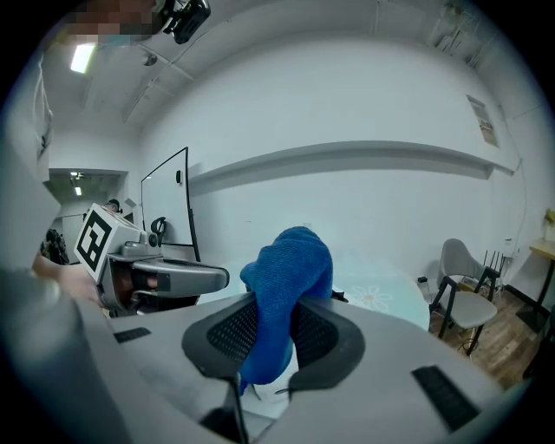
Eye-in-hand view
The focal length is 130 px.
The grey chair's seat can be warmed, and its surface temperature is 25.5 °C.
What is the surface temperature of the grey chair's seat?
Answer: 25.5 °C
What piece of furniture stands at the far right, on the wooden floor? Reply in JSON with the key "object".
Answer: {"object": "chair"}
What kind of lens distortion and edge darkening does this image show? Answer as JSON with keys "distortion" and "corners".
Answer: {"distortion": "wide-angle fisheye", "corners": "black"}
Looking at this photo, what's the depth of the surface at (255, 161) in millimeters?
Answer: Seen from the camera, the surface at (255, 161) lies at a depth of 1010 mm.
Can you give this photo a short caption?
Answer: Gripper holding a blue cloth in a white room
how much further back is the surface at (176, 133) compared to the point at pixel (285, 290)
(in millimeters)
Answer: The surface at (176, 133) is farther from the camera than the point at pixel (285, 290) by 1096 mm.
